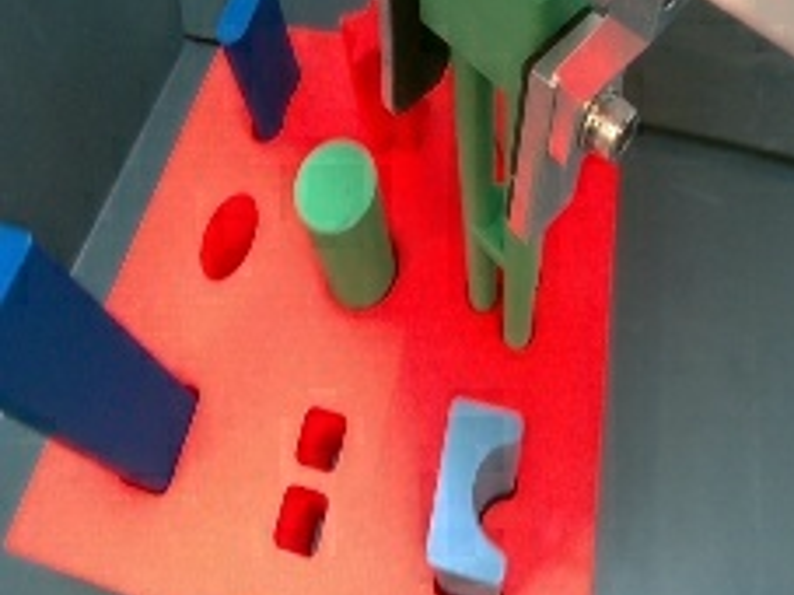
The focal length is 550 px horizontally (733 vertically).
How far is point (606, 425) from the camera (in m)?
0.269
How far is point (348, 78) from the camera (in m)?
0.303
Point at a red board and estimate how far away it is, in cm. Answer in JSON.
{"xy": [264, 344], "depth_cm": 24.4}
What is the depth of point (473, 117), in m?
0.160
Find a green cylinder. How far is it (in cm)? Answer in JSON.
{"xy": [337, 187], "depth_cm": 21.2}
